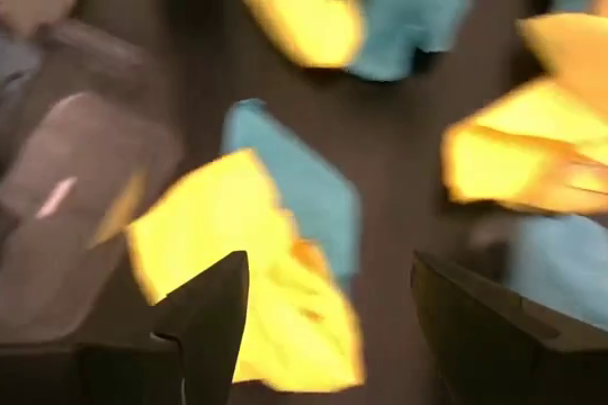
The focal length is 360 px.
Operator: How far are the gripper fingertips from the bright yellow microfiber towel located at (217, 215)?
[a] 4.3 inches
[b] 15.4 inches
[c] 2.3 inches
[d] 8.1 inches
Robot: [d]
